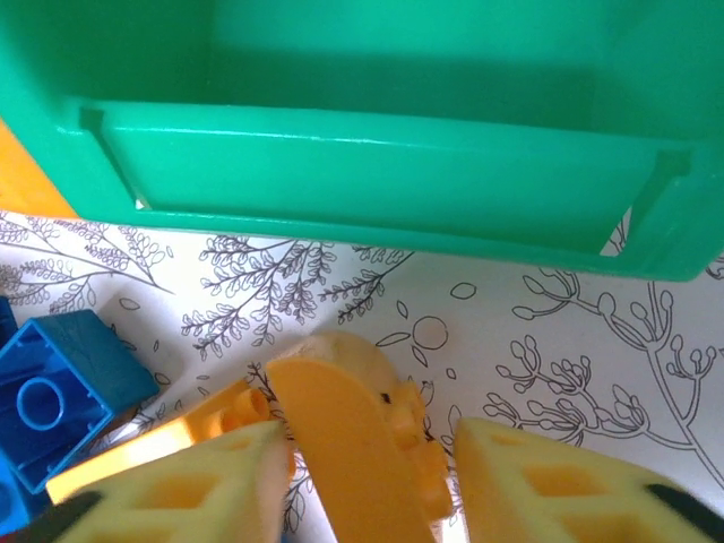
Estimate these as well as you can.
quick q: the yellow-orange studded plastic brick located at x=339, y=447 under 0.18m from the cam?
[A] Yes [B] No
A
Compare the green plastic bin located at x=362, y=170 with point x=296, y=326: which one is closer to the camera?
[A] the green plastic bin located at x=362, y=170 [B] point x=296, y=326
A
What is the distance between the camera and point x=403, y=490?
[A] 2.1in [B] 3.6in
B
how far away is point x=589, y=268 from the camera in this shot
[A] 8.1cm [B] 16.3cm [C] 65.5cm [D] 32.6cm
A
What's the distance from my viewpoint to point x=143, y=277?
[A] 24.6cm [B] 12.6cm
B
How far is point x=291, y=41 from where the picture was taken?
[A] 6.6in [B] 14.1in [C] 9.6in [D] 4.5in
D
